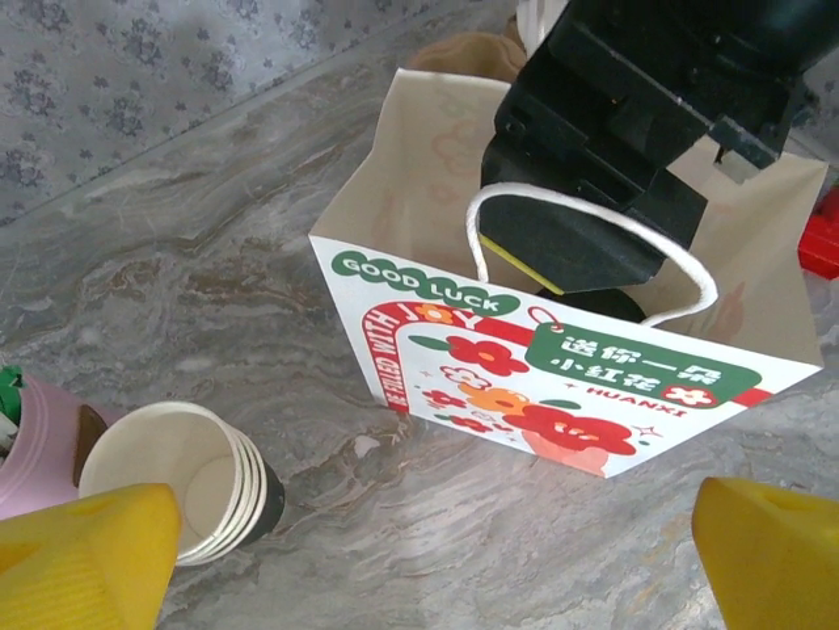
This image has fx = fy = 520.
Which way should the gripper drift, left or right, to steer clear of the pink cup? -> right
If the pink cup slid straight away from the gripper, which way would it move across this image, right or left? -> left
